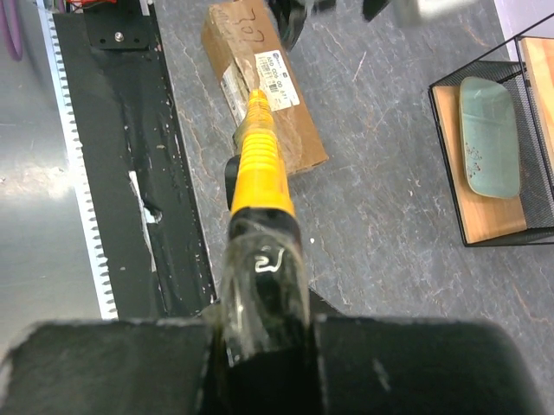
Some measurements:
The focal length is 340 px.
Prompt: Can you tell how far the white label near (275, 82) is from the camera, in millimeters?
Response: It's about 426mm away.

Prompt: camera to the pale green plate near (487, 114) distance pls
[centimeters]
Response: Its depth is about 61.9cm.

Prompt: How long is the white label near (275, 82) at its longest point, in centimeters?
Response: 7.4cm, roughly.

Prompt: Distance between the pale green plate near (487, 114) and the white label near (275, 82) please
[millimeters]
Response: Roughly 437mm.

